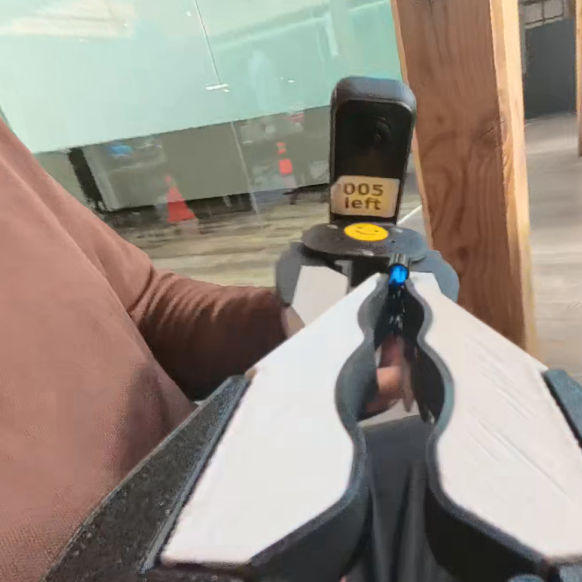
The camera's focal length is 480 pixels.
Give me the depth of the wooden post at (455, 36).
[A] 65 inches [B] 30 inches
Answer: B
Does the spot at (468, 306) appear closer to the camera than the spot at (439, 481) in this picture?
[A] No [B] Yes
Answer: A
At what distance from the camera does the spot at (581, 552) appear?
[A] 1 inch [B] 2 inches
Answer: B
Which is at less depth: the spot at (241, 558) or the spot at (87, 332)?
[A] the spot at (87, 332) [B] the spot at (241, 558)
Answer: B
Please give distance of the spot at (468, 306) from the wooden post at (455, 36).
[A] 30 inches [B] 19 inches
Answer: B
